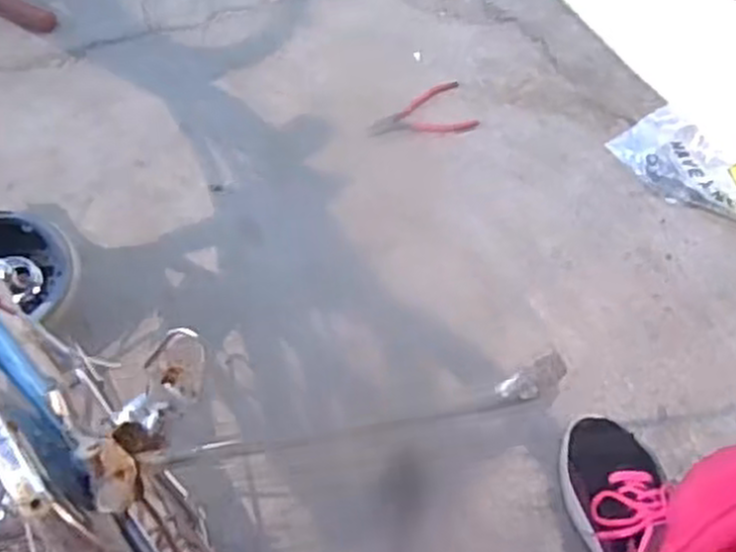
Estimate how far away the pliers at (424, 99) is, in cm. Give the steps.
Opposite edges: (371, 126), (480, 122)
Actual span across the view: about 14.8 cm
Span in the image = sqrt((480 - 371)^2 + (126 - 122)^2) = 109 px
Focal length: about 790 px
Distance from the camera = focal length * actual span / span in the image = 790 * 14.8 / 109 = 107.3 cm
